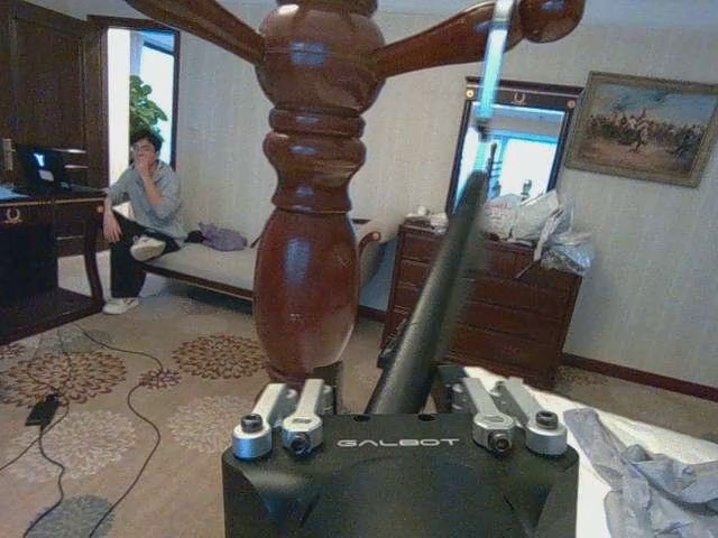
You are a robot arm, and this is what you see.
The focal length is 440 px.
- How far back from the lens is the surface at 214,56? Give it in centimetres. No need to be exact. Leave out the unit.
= 354
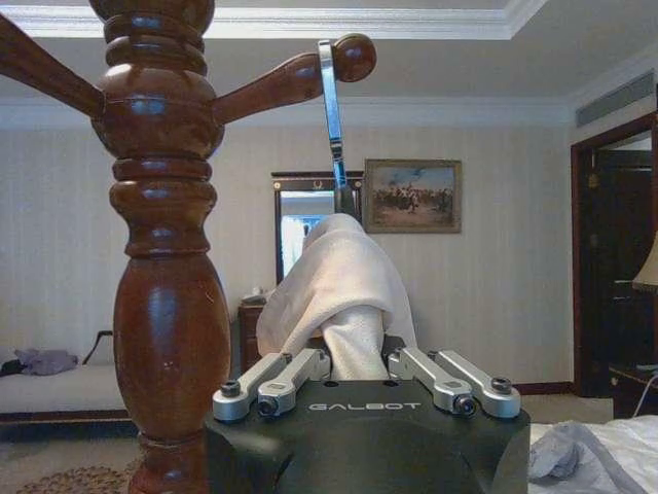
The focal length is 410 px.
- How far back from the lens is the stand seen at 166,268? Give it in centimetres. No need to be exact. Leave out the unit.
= 28
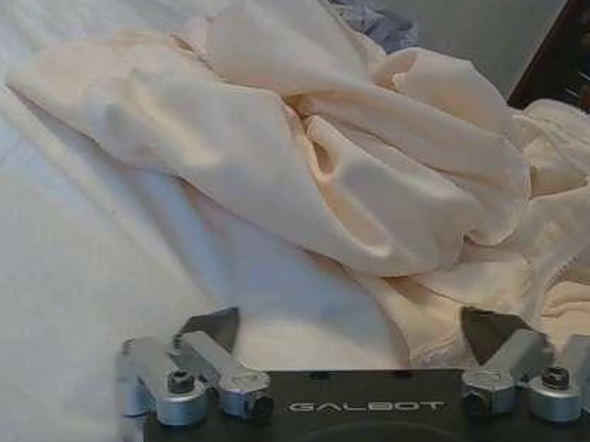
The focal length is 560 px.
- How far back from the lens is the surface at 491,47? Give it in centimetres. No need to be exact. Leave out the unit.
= 370
